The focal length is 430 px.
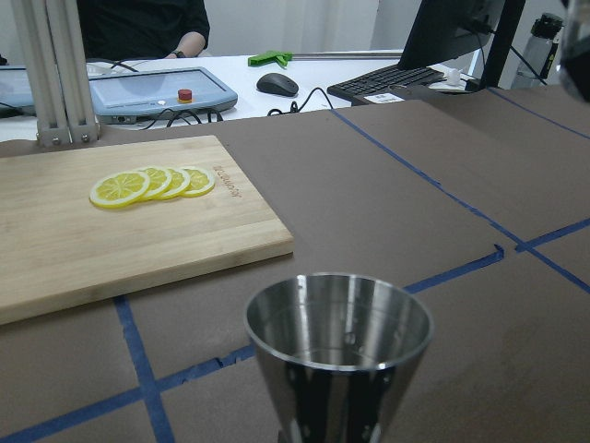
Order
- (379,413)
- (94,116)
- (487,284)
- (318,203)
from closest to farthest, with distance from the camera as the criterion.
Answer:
(379,413)
(487,284)
(318,203)
(94,116)

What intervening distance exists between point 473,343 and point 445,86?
1.073 meters

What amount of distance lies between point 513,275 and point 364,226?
153 mm

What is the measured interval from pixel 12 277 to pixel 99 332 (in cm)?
8.3

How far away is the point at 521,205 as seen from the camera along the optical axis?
532 mm

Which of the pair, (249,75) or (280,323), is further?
(249,75)

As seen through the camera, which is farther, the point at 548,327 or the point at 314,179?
the point at 314,179

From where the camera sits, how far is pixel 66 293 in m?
0.322

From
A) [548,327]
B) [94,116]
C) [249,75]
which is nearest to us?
[548,327]

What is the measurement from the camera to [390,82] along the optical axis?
117.3cm

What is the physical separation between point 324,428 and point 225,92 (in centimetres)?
92.1

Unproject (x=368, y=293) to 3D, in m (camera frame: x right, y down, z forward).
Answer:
(0.024, 0.023, 0.141)

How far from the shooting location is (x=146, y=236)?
15.06 inches

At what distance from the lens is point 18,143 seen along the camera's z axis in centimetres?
51.6

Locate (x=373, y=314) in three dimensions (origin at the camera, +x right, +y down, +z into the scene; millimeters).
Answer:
(25, 29, 140)

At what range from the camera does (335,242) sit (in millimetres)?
433

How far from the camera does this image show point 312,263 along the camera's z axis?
403 millimetres

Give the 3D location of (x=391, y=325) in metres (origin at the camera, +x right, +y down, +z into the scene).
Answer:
(0.030, 0.032, 0.135)

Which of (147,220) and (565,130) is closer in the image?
(147,220)

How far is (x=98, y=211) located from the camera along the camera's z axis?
1.329ft

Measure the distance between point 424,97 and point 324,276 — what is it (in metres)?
0.890

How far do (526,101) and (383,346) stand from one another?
92.6 cm

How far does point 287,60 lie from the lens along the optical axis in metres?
1.312
